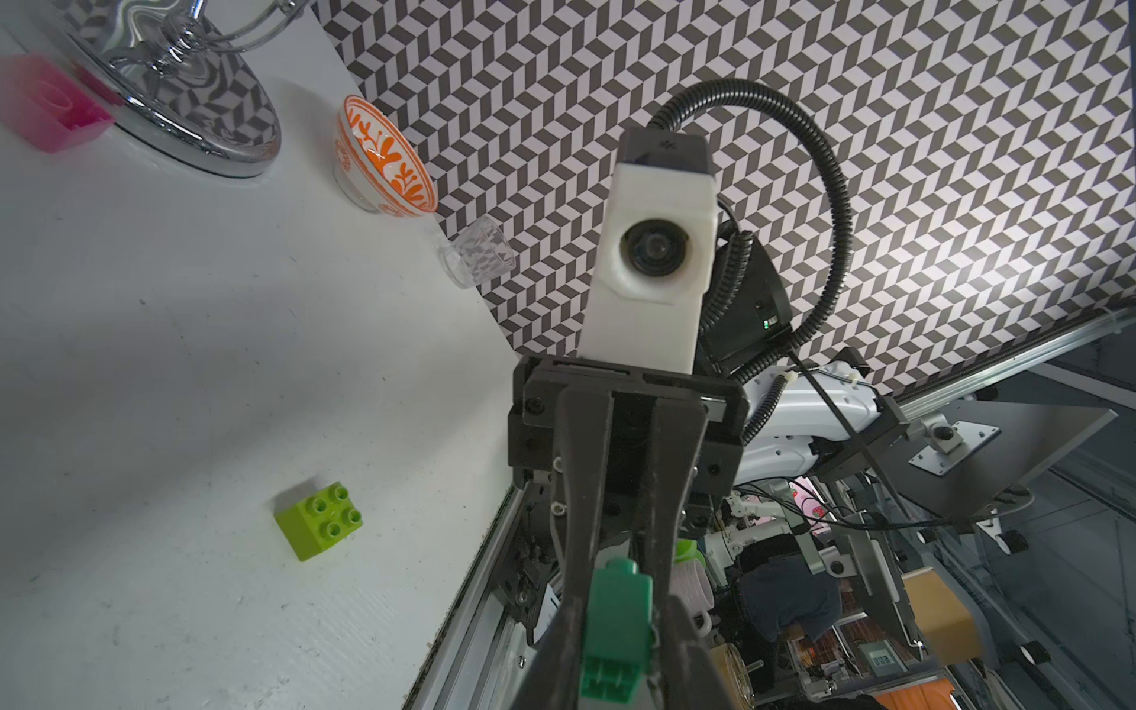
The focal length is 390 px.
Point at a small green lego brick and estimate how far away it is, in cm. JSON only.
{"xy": [321, 519], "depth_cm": 24.3}
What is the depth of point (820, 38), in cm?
52.4
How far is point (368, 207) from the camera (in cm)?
44.2
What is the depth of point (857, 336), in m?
0.665
